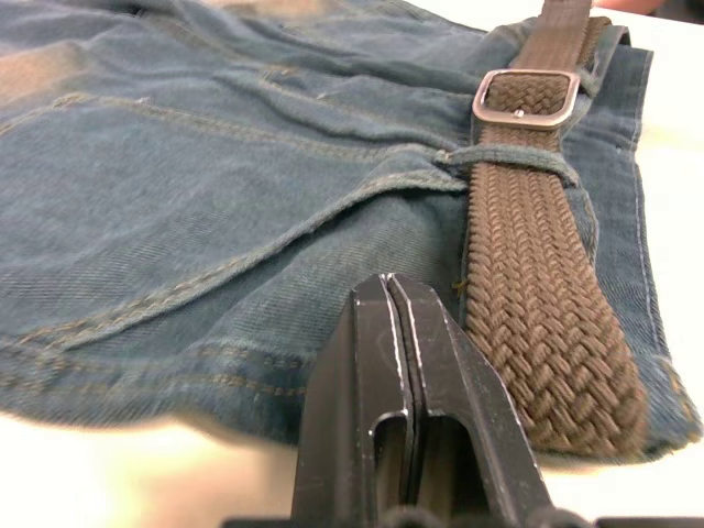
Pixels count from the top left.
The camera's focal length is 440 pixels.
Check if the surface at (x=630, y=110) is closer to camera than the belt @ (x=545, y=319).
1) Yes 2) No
2)
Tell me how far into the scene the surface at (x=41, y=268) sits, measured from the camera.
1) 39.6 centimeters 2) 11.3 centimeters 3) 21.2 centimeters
2)
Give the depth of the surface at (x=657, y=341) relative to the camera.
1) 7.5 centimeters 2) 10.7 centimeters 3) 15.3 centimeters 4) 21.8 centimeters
2)
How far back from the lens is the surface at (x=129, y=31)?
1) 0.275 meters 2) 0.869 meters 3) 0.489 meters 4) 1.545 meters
1)
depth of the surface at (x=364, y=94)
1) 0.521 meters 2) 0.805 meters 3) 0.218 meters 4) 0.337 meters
3)
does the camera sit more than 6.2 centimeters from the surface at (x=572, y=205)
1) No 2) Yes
2)
